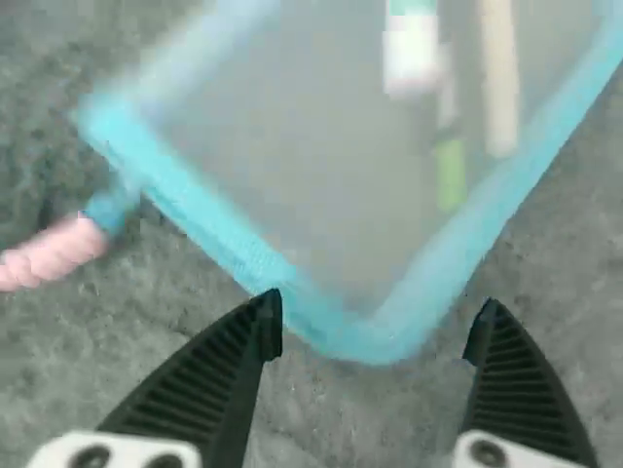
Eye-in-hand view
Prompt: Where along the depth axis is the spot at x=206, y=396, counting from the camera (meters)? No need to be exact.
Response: The depth is 0.09 meters.

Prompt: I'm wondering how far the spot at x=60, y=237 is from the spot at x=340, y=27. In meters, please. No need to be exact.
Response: About 0.14 meters.

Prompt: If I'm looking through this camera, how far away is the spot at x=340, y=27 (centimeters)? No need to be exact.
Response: Depth: 18 centimeters.

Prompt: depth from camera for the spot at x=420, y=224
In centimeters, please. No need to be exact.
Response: I'd estimate 19 centimeters.

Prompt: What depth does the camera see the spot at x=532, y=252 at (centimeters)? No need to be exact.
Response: The camera is 19 centimeters from the spot at x=532, y=252.

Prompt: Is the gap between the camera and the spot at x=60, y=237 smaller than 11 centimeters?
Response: no

